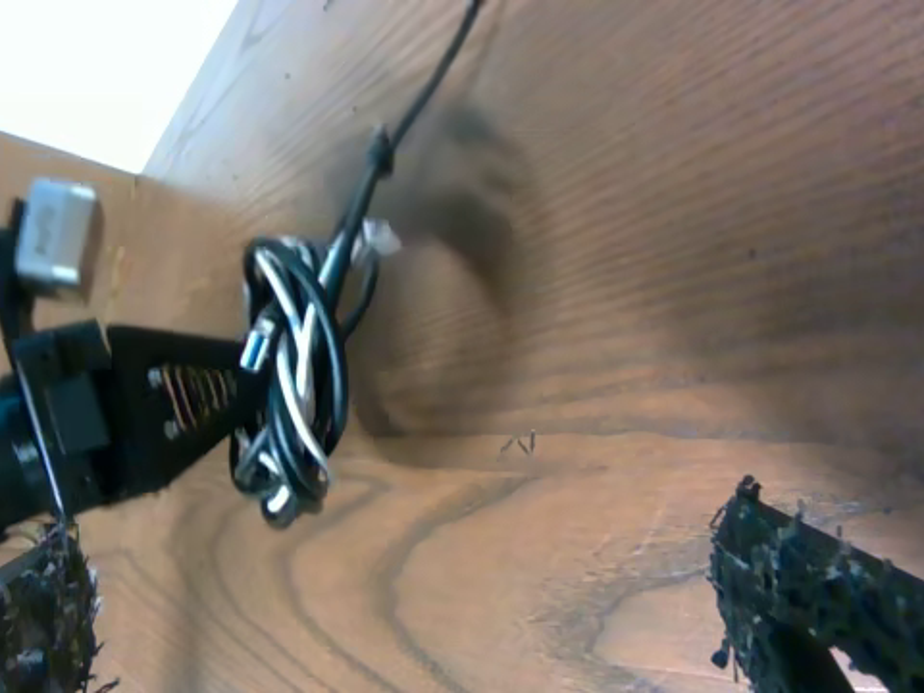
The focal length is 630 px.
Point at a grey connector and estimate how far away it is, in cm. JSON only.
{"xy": [62, 224], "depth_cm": 24.0}
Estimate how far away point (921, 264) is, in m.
0.120
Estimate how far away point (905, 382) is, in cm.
11.8
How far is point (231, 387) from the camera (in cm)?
25.7
